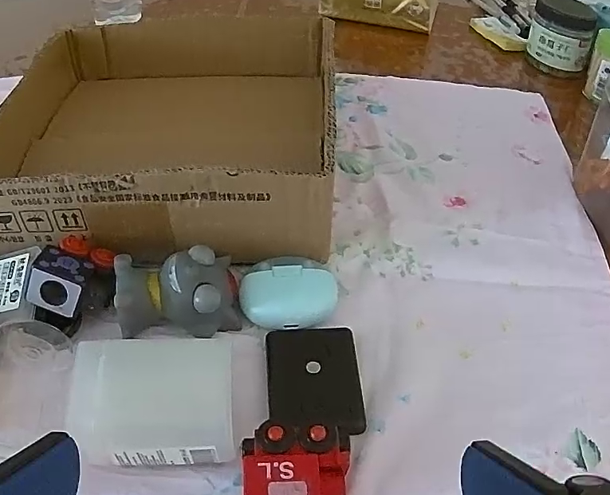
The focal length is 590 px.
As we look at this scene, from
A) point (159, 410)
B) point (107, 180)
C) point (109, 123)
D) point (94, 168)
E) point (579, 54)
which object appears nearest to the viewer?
point (159, 410)

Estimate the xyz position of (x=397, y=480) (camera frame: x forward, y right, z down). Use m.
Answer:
(0.286, 0.049, 0.118)

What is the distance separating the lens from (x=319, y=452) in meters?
0.271

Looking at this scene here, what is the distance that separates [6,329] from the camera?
346 millimetres

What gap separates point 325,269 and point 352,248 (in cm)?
4.2

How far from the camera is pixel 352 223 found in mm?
420

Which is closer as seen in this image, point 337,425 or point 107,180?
point 337,425

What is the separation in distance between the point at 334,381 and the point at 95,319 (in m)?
0.155

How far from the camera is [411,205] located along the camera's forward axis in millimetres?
436

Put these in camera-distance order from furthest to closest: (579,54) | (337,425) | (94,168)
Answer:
1. (579,54)
2. (94,168)
3. (337,425)

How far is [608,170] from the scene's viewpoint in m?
0.411

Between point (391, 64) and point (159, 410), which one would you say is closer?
point (159, 410)

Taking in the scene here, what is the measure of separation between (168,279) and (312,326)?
0.294 feet

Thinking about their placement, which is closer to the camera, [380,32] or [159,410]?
[159,410]

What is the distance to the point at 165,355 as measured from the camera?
0.956 ft

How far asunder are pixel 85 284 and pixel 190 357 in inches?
3.31

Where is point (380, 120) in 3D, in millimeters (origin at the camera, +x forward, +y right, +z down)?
(517, 67, -113)

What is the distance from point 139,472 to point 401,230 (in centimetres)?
23.7

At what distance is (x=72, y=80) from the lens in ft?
1.743

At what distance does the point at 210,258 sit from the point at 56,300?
0.315 ft

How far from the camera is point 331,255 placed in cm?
39.7

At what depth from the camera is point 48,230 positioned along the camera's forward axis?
360 mm

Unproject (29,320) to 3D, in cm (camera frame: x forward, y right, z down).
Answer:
(33.4, -16.8, 4.2)
